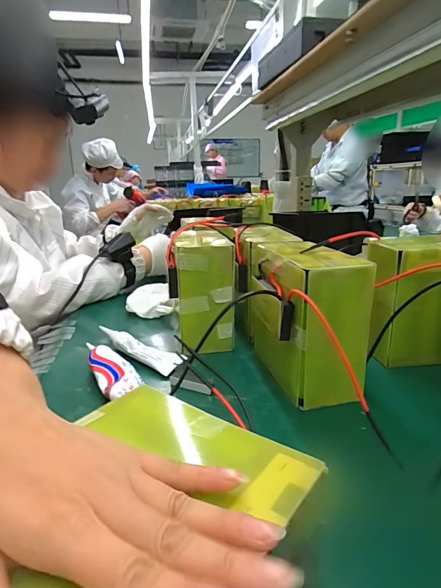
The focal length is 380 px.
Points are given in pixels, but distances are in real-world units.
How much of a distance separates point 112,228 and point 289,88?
59.7 cm

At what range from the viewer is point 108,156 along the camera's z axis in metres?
2.37

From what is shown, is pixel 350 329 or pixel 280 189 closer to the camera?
pixel 350 329

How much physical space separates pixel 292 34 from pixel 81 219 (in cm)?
181.7

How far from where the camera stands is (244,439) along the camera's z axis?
222 mm

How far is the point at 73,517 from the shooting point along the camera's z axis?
14.2 cm

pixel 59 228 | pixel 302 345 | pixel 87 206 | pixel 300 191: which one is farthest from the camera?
pixel 87 206

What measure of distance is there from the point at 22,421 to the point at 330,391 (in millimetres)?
299

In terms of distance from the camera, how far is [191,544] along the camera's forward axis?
0.14 m

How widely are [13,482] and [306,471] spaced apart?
5.25 inches

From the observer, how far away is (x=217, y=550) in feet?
0.45

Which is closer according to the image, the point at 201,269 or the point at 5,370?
the point at 5,370

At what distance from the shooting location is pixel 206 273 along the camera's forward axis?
0.48 metres

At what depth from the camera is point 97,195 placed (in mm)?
2511

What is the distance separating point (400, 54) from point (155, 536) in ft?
2.12

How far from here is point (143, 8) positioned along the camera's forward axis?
2314mm

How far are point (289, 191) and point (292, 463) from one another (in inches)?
48.36

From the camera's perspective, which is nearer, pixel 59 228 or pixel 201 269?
pixel 201 269

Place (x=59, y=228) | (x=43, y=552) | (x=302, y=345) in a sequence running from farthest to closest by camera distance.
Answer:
(x=59, y=228), (x=302, y=345), (x=43, y=552)

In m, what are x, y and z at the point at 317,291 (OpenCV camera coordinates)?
(0.092, -0.002, 0.361)

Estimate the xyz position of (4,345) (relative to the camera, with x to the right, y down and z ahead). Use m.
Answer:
(-0.118, 0.028, 0.207)

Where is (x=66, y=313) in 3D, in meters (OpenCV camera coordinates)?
(-0.275, 0.034, 0.673)

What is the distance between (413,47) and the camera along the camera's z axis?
1.692ft
